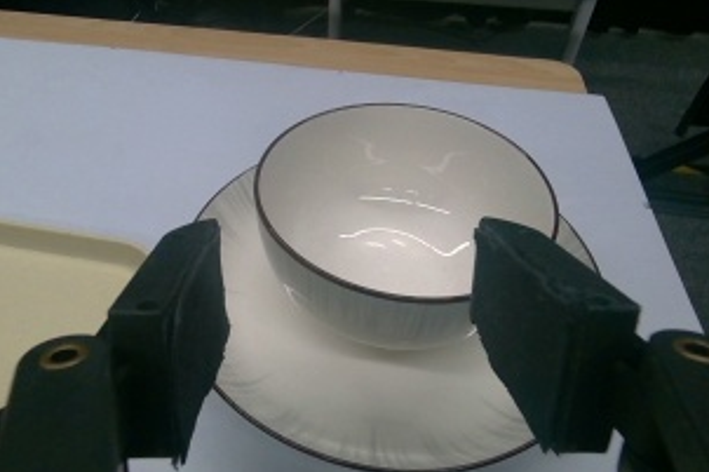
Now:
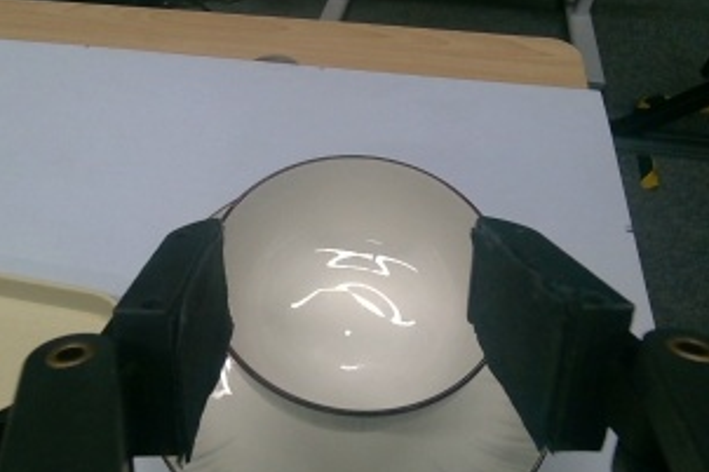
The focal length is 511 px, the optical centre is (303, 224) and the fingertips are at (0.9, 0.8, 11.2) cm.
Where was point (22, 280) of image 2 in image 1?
[44, 227]
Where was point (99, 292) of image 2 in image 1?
[124, 238]
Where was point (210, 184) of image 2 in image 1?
[221, 157]
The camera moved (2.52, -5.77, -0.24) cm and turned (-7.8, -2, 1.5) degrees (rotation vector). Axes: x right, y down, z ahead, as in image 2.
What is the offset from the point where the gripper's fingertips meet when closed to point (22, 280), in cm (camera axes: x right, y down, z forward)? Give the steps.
Match in image 1: (44, 227)
Lens distortion: small
Without the rotation = (44, 227) rotated by (7.8, 2, -1.5) degrees = (63, 164)
Shift in y = 164 - 280 = -116 px
Pixels from centre = 164 - 224 = -60 px
Depth = (focal length · move down - pixels from centre · move ahead) / shift = (511 · (-5.77) - (-60) · (-0.24)) / (-116) = (-2948.47 - 14.4) / (-116) = -2962.87 / (-116) = 25.5 cm
Right of the camera = (x - centre x) · depth / focal length = (22 - 303) · 25.5 / 511 = -14.0 cm
Down from the camera = (y - centre y) · depth / focal length = (280 - 224) · 25.5 / 511 = 2.8 cm
Offset = (right, down, depth) - fingertips = (-14.0, 2.8, 25.5) - (0.9, 0.8, 11.2) = (-14.9, 2.0, 14.3) cm
Would the fingertips close on that exact spot? no
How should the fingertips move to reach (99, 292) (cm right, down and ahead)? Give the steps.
Match in image 1: (124, 238)
Lens distortion: small
Without the rotation = (124, 238) rotated by (7.8, 2, -1.5) degrees = (143, 173)
Shift in y = 173 - 292 = -119 px
Pixels from centre = 173 - 224 = -51 px
Depth = (focal length · move down - pixels from centre · move ahead) / shift = (511 · (-5.77) - (-51) · (-0.24)) / (-119) = (-2948.47 - 12.24) / (-119) = -2960.71 / (-119) = 24.9 cm
Right of the camera = (x - centre x) · depth / focal length = (99 - 303) · 24.9 / 511 = -9.9 cm
Down from the camera = (y - centre y) · depth / focal length = (292 - 224) · 24.9 / 511 = 3.3 cm
Offset = (right, down, depth) - fingertips = (-9.9, 3.3, 24.9) - (0.9, 0.8, 11.2) = (-10.8, 2.5, 13.7) cm
Would the fingertips close on that exact spot? no
